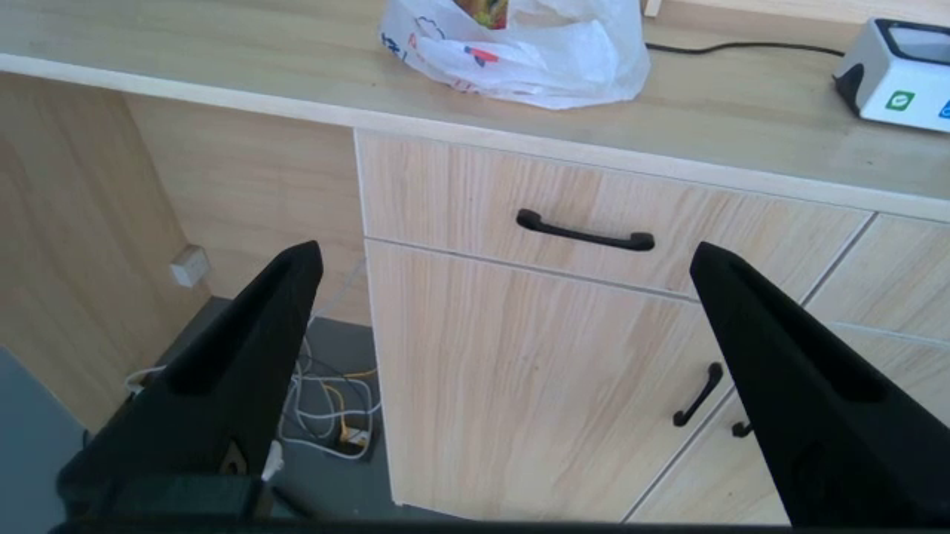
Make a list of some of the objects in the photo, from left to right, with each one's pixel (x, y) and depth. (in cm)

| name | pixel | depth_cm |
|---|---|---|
| white wall socket | [192, 264] | 127.9 |
| wooden cabinet | [435, 195] | 47.2 |
| wooden cabinet | [508, 392] | 67.2 |
| white plastic bag | [549, 54] | 38.4 |
| wooden cabinet | [722, 478] | 71.9 |
| wooden cabinet | [897, 276] | 43.8 |

